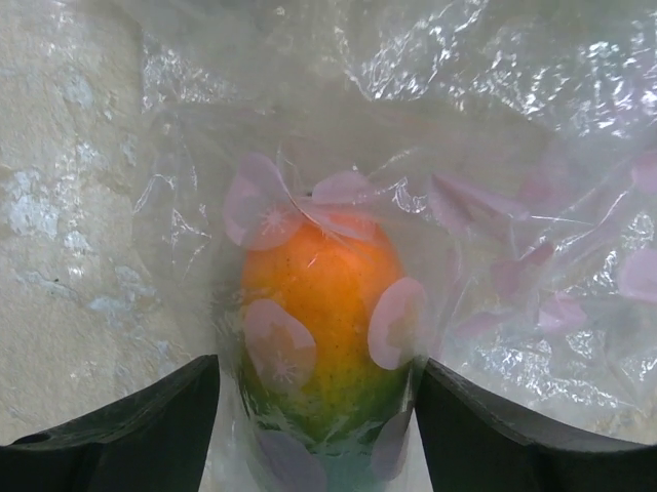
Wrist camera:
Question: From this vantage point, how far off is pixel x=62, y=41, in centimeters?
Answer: Approximately 15.4 centimeters.

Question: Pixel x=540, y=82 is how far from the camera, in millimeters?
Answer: About 189 millimeters.

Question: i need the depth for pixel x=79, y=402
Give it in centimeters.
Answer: That's 17.0 centimeters.

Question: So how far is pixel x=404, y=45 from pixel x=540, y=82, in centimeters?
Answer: Straight line: 6.2 centimeters.

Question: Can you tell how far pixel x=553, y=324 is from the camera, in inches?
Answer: I'd estimate 8.0 inches.

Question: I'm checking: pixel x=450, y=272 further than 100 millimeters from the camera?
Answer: yes

